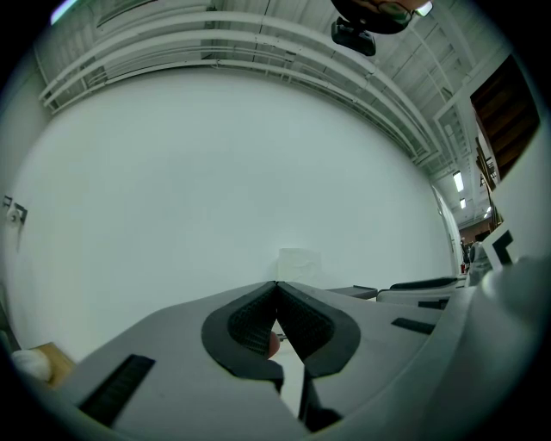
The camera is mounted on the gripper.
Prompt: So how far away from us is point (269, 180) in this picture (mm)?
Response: Roughly 422 mm from the viewpoint.

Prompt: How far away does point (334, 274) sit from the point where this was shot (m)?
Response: I'd say 0.374 m.

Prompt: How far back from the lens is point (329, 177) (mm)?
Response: Somewhere near 519 mm.

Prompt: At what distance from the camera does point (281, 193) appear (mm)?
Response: Looks like 419 mm.

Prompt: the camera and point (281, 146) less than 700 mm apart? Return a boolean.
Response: true

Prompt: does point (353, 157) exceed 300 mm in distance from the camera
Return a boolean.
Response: true

